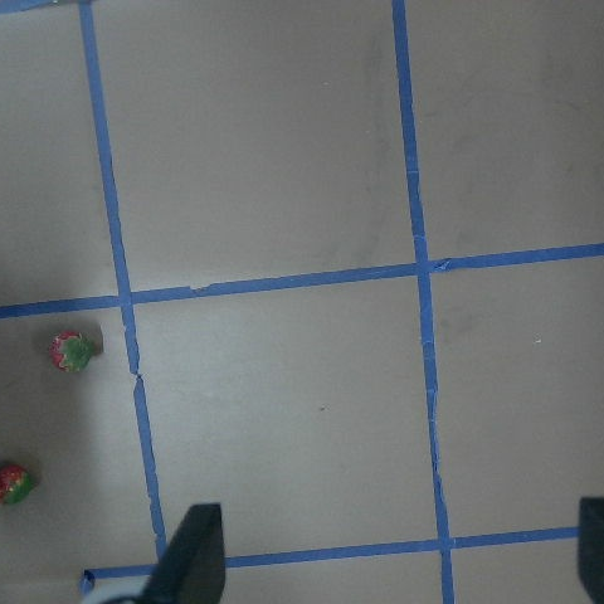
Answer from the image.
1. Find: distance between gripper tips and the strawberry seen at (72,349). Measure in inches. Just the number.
14.9
